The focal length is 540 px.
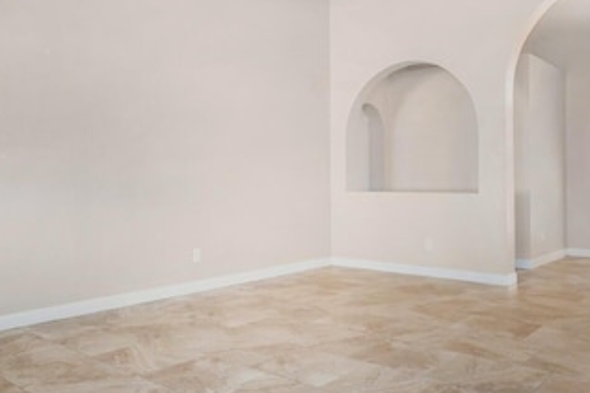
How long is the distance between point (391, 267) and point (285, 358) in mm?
3079

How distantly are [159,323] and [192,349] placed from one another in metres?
0.72

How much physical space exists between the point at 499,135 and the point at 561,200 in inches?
118

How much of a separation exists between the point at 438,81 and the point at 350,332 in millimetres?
4269

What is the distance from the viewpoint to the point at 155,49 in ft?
15.8

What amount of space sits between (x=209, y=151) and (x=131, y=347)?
224 centimetres

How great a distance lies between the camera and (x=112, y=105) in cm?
453

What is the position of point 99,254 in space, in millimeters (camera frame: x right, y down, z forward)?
(-1651, 477, 4522)

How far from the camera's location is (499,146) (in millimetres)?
5361

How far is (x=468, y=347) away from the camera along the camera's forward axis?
140 inches

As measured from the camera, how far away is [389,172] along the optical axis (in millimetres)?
7604

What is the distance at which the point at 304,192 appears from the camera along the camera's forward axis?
631 centimetres

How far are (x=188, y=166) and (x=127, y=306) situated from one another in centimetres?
138

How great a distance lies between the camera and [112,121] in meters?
4.54

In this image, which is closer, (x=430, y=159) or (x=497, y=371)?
(x=497, y=371)

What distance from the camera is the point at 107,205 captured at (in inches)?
179

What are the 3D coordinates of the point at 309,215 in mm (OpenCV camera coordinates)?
(159, 207, 6399)

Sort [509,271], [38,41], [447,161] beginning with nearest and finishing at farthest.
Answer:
[38,41] < [509,271] < [447,161]

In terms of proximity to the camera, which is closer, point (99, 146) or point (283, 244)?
point (99, 146)

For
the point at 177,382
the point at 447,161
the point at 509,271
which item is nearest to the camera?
the point at 177,382

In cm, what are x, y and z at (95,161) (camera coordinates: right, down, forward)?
(-167, -30, 444)

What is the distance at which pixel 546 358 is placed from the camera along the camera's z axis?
133 inches

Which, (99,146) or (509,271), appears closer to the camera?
(99,146)
